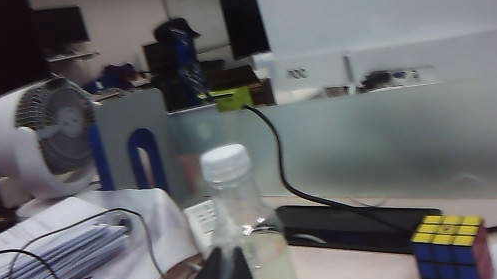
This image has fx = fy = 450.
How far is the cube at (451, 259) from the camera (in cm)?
44.4
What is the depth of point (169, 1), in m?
4.614
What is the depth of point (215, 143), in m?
0.857
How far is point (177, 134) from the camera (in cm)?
90.3
